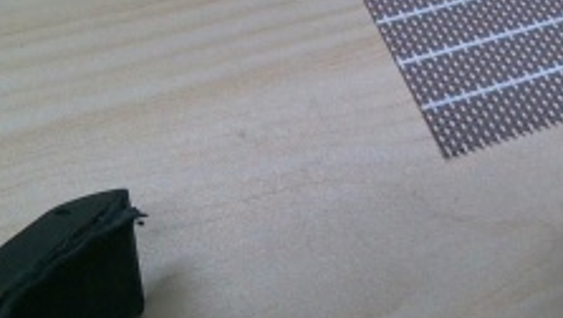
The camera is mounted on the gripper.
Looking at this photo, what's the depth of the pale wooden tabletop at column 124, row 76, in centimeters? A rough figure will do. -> Around 13 cm
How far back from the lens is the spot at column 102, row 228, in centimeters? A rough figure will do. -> Around 8 cm
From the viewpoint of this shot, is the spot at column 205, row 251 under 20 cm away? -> Yes
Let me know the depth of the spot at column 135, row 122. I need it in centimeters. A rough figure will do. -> Around 12 cm
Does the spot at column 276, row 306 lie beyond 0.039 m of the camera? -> Yes
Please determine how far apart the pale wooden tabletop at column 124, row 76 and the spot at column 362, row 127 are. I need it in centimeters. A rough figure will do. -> Around 5 cm
